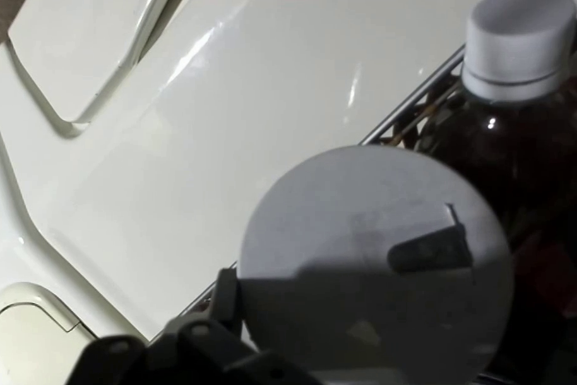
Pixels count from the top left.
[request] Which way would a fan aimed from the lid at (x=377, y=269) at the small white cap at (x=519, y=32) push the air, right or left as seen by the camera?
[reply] right
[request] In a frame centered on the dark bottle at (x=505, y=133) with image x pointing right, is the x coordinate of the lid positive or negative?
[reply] negative
